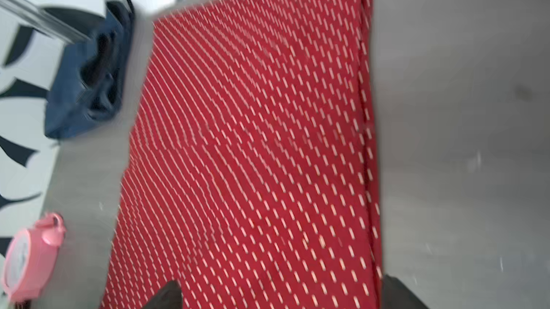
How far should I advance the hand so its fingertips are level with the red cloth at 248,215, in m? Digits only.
0.150

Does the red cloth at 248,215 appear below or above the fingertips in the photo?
Above.

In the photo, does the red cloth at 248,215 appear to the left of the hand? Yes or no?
Yes.

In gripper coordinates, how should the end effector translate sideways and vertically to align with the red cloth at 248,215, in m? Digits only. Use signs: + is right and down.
(-0.037, 0.097)

